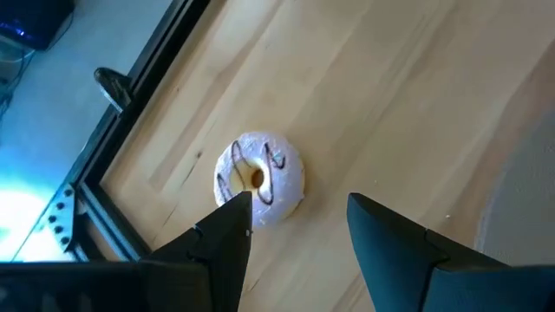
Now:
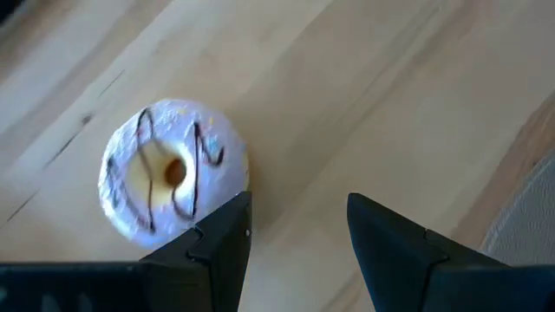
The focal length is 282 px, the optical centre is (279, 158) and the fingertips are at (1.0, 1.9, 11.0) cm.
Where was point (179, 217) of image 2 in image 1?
[264, 204]
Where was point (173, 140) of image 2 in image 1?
[254, 157]
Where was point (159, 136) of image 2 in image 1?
[245, 156]
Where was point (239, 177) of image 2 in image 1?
[297, 174]
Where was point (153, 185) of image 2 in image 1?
[245, 187]
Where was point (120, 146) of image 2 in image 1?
[223, 166]
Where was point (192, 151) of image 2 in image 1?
[265, 162]
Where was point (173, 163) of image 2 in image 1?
[256, 172]
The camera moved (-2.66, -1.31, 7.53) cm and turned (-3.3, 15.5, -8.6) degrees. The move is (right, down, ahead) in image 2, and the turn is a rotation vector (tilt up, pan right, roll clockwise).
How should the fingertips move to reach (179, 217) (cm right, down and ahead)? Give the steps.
Match in image 1: (264, 204)
Lens distortion: small
With the camera's turn undone = (264, 204) rotated by (3.3, -15.5, 8.6) degrees = (179, 181)
Shift in y = 181 - 217 = -36 px
Pixels from centre = 181 - 158 = 23 px
Depth = (focal length * move down - pixels from centre * move ahead) / shift = (282 * (-1.31) - 23 * 7.53) / (-36) = (-369.42 - 173.19) / (-36) = -542.61 / (-36) = 15.1 cm
Right of the camera = (x - centre x) * depth / focal length = (179 - 279) * 15.1 / 282 = -5.4 cm
Down from the camera = (y - centre y) * depth / focal length = (217 - 158) * 15.1 / 282 = 3.2 cm
Offset = (right, down, depth) - fingertips = (-5.4, 3.2, 15.1) - (1.0, 1.9, 11.0) = (-6.4, 1.3, 4.1) cm
Is that point where the fingertips would close? no
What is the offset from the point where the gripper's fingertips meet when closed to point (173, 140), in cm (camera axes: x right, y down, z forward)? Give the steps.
Match in image 1: (254, 157)
Lens distortion: small
With the camera's turn undone = (254, 157) rotated by (3.3, -15.5, 8.6) degrees = (175, 130)
Shift in y = 130 - 140 = -10 px
Pixels from centre = 130 - 158 = -28 px
Depth = (focal length * move down - pixels from centre * move ahead) / shift = (282 * (-1.31) - (-28) * 7.53) / (-10) = (-369.42 - (-210.84)) / (-10) = -158.58 / (-10) = 15.9 cm
Right of the camera = (x - centre x) * depth / focal length = (173 - 279) * 15.9 / 282 = -6.0 cm
Down from the camera = (y - centre y) * depth / focal length = (140 - 158) * 15.9 / 282 = -1.0 cm
Offset = (right, down, depth) - fingertips = (-6.0, -1.0, 15.9) - (1.0, 1.9, 11.0) = (-7.0, -2.9, 4.9) cm
Is that point where the fingertips would close? no
